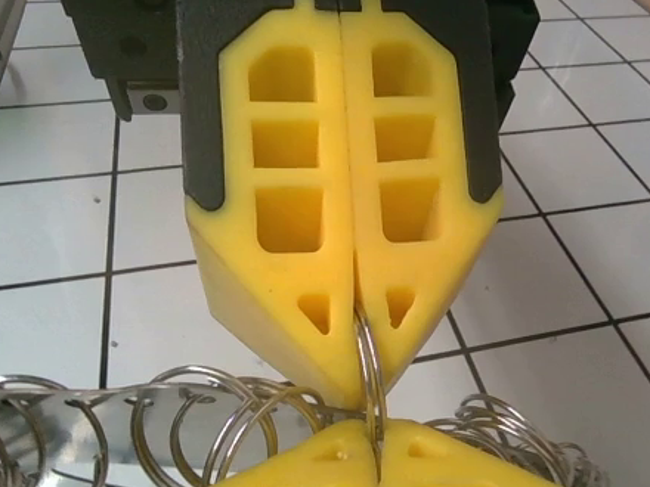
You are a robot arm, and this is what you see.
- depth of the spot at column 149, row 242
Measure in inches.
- Roughly 15.4 inches
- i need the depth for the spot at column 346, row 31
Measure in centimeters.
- Roughly 9.6 centimeters
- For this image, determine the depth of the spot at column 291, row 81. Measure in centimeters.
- Roughly 9.8 centimeters
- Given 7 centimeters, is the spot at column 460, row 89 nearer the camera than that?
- No
